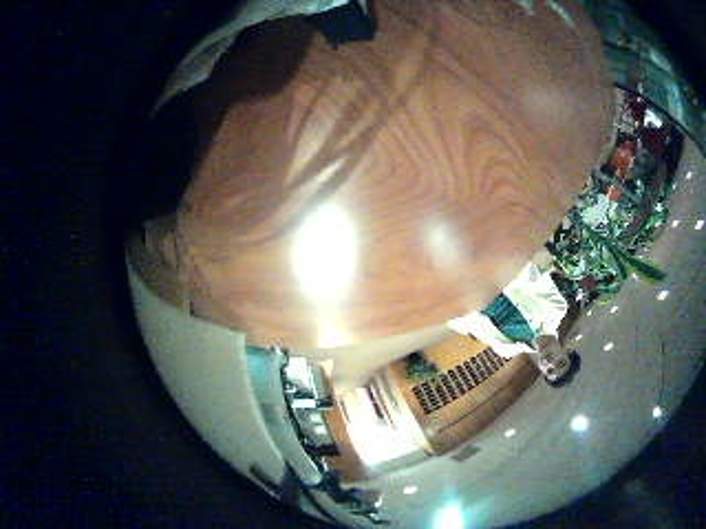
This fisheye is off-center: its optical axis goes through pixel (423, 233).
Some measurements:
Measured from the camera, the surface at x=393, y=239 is 12 centimeters away.
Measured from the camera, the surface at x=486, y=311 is 73 centimeters away.
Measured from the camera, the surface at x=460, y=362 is 388 centimeters away.
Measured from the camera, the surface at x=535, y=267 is 65 centimeters away.
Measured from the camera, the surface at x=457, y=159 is 10 centimeters away.
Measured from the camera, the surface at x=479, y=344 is 427 centimeters away.
